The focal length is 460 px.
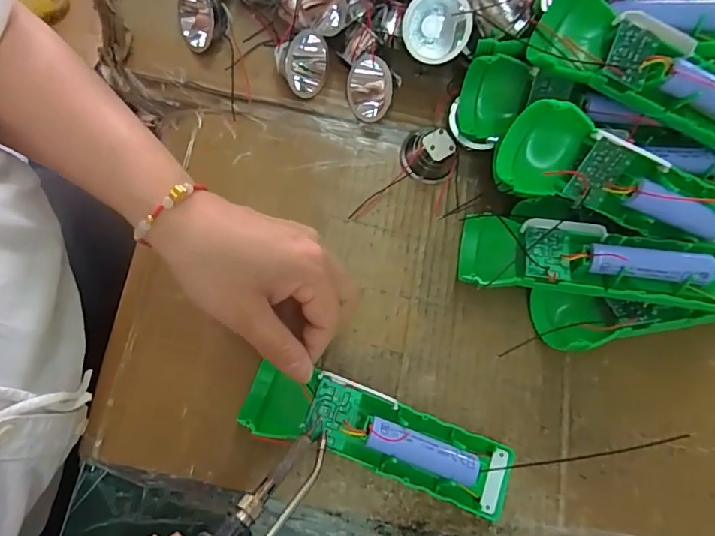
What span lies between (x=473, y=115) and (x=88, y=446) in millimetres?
333

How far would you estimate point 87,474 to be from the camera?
0.894 ft

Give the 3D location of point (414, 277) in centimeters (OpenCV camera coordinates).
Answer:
(3.9, 0.6, 32.7)

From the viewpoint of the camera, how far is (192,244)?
8.70 inches

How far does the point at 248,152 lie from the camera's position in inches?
13.41

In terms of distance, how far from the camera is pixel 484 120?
329 mm

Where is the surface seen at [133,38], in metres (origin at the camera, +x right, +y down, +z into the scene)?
(-0.164, -0.168, 0.325)

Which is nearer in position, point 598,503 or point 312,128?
point 598,503

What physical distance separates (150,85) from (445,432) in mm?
318

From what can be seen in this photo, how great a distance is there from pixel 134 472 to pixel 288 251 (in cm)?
17.4

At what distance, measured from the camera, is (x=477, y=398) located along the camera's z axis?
0.31m

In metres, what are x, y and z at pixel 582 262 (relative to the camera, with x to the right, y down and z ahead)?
(0.134, -0.003, 0.291)

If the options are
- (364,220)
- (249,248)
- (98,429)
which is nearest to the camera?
(249,248)

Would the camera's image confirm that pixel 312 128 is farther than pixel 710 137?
Yes

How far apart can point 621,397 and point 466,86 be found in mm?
226

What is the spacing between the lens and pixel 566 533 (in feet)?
0.93

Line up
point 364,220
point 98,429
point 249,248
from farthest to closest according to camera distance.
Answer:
point 364,220
point 98,429
point 249,248

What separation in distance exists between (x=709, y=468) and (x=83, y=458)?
0.38 m

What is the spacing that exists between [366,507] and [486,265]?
167mm

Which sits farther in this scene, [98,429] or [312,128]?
[312,128]

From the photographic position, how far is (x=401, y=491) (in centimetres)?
28.4

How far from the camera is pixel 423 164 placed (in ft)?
1.11

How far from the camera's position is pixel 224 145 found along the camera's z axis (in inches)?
13.48
